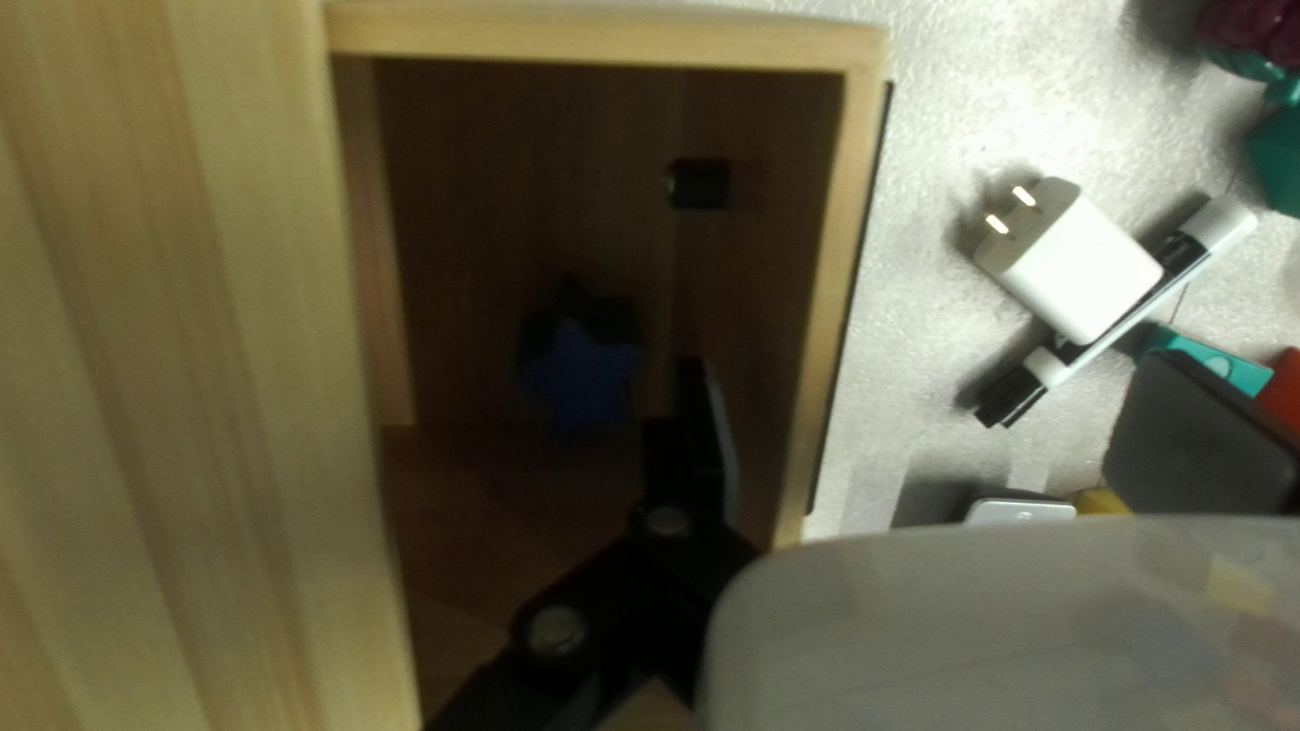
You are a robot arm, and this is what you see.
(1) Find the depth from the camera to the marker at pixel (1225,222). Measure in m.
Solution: I'd estimate 0.272 m.
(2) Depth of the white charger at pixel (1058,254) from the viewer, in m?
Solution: About 0.263 m.
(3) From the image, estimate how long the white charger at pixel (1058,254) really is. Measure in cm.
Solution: Looks like 5.8 cm.
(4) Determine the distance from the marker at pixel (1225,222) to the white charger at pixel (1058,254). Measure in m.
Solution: roughly 0.070 m
